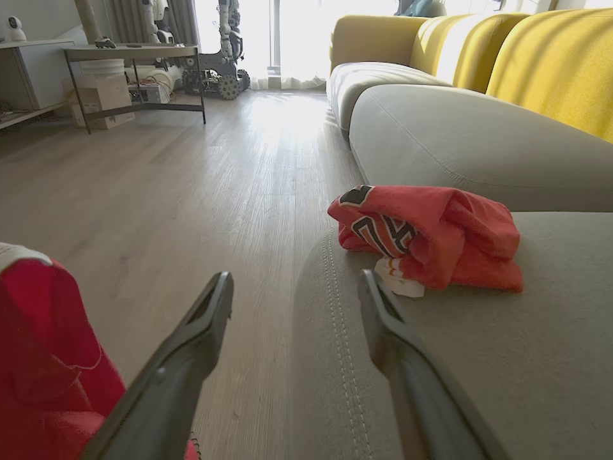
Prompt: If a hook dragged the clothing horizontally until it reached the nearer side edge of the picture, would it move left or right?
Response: right

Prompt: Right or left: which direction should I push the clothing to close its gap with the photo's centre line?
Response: left

